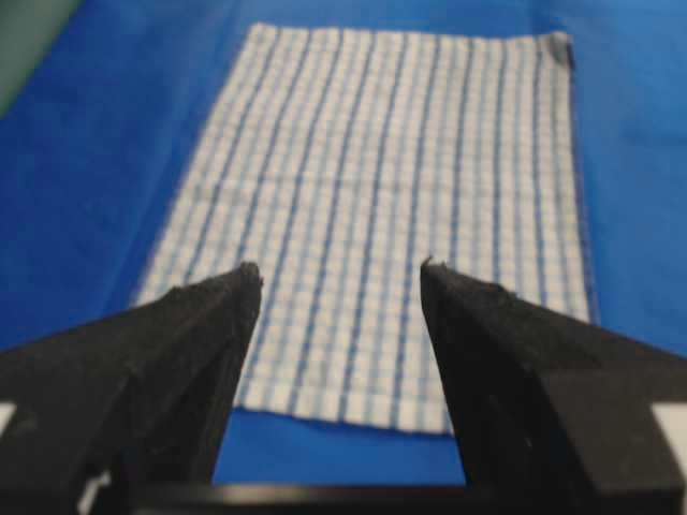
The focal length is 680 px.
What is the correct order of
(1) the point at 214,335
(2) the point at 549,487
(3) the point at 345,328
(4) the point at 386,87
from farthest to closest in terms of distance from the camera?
(4) the point at 386,87
(3) the point at 345,328
(1) the point at 214,335
(2) the point at 549,487

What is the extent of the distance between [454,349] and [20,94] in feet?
1.683

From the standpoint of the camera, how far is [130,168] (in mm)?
485

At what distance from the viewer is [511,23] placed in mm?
601

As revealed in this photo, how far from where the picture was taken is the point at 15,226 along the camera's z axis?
0.447 m

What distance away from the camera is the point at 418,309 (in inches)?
15.59

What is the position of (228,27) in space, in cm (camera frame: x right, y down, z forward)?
(-9.2, -20.0, 60.5)

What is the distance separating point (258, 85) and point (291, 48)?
54 mm

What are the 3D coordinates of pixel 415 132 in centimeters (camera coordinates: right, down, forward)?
(6.3, -8.9, 50.8)

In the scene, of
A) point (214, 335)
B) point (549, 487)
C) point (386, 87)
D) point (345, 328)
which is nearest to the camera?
point (549, 487)

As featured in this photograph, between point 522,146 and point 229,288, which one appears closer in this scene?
point 229,288

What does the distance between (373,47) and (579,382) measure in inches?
20.78

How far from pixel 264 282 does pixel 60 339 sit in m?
0.308

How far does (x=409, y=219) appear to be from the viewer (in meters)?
0.446

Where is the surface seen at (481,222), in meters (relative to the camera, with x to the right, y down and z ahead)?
(0.097, -0.020, 0.442)

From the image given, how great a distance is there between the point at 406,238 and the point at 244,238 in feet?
0.341

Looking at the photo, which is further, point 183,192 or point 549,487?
point 183,192

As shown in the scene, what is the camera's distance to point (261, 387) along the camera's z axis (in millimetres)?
366

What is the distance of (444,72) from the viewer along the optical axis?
0.557 meters

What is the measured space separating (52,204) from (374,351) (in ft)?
0.804

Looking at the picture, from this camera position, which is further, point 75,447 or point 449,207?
point 449,207

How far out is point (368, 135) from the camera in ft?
1.663

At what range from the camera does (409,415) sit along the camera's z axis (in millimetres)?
352
